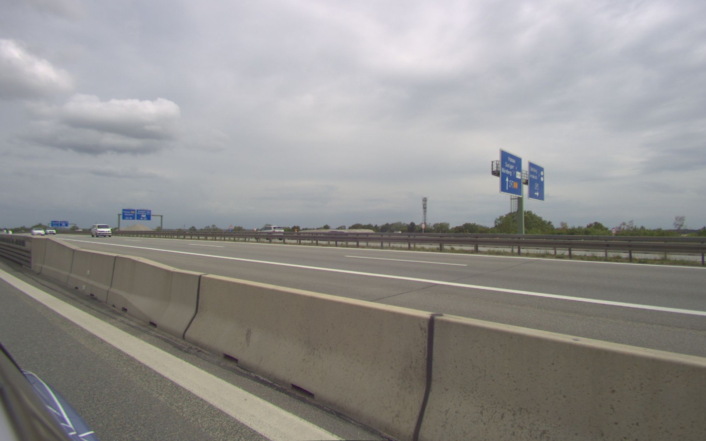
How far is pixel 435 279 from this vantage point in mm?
9623

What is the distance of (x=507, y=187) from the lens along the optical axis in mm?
36958

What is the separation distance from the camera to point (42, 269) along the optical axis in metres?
11.6

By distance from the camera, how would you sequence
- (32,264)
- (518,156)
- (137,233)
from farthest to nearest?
(137,233) → (518,156) → (32,264)

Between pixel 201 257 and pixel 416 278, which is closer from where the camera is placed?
pixel 416 278

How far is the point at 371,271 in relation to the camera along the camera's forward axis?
11.3 m

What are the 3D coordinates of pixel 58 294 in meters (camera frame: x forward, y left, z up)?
(8.17, 6.43, -1.63)

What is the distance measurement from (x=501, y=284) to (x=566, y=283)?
4.79 feet

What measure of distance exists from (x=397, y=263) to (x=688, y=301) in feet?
27.6

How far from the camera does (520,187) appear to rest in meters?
39.6

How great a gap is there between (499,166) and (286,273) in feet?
98.1

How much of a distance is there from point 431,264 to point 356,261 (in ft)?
9.92

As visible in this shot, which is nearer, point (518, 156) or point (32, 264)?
point (32, 264)

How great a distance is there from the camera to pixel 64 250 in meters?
10.2

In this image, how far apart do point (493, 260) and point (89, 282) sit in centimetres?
1289

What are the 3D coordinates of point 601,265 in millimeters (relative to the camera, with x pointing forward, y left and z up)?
(12124, -8372, -1490)

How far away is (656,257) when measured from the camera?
14.8 meters

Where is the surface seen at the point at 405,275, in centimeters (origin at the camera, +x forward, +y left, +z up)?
(1041, -165, -155)

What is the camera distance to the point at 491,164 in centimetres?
3619

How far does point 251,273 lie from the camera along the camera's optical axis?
38.2 feet

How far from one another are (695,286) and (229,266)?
13.1 meters

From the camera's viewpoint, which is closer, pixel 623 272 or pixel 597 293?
pixel 597 293

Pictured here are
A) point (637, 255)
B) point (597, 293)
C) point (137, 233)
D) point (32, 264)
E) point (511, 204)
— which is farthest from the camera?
point (137, 233)
